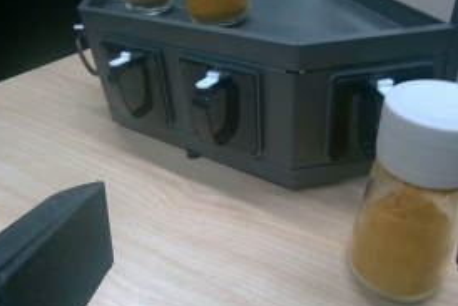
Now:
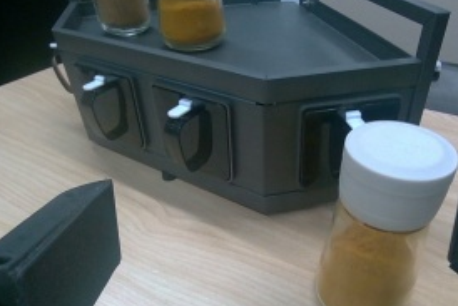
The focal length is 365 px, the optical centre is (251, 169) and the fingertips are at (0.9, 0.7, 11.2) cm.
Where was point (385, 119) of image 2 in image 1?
[424, 78]
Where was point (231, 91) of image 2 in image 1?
[260, 60]
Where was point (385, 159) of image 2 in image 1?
[428, 112]
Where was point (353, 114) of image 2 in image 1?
[385, 82]
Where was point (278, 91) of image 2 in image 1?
[309, 58]
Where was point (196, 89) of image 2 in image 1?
[224, 60]
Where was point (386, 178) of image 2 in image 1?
[431, 129]
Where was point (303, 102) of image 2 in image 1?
[334, 70]
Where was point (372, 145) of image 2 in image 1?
[414, 100]
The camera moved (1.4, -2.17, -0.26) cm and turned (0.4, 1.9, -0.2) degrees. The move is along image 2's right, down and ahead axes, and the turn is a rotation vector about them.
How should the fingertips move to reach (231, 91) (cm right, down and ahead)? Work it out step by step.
Same point in image 1: (260, 60)
Lens distortion: small
Corrected for the turn = (260, 60) rotated by (-0.4, -1.9, 0.2) degrees = (248, 63)
Shift in y = 63 - 91 = -28 px
Pixels from centre = 63 - 169 = -106 px
Depth = (focal length * move down - pixels from centre * move ahead) / shift = (365 * (-2.17) - (-106) * (-0.26)) / (-28) = (-792.05 - 27.56) / (-28) = -819.61 / (-28) = 29.3 cm
Right of the camera = (x - centre x) * depth / focal length = (231 - 251) * 29.3 / 365 = -1.6 cm
Down from the camera = (y - centre y) * depth / focal length = (91 - 169) * 29.3 / 365 = -6.3 cm
Offset = (right, down, depth) - fingertips = (-1.6, -6.3, 29.3) - (0.9, 0.7, 11.2) = (-2.5, -7.0, 18.1) cm
Is that point where the fingertips would close? no
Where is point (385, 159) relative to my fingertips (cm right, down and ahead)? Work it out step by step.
Same point in image 1: (428, 112)
Lens distortion: small
Corrected for the turn = (428, 112) rotated by (-0.4, -1.9, 0.2) degrees = (413, 116)
Shift in y = 116 - 159 = -43 px
Pixels from centre = 116 - 169 = -53 px
Depth = (focal length * move down - pixels from centre * move ahead) / shift = (365 * (-2.17) - (-53) * (-0.26)) / (-43) = (-792.05 - 13.78) / (-43) = -805.83 / (-43) = 18.7 cm
Right of the camera = (x - centre x) * depth / focal length = (385 - 251) * 18.7 / 365 = 6.9 cm
Down from the camera = (y - centre y) * depth / focal length = (159 - 169) * 18.7 / 365 = -0.5 cm
Offset = (right, down, depth) - fingertips = (6.9, -0.5, 18.7) - (0.9, 0.7, 11.2) = (6.0, -1.2, 7.5) cm
Is that point where the fingertips would close? no
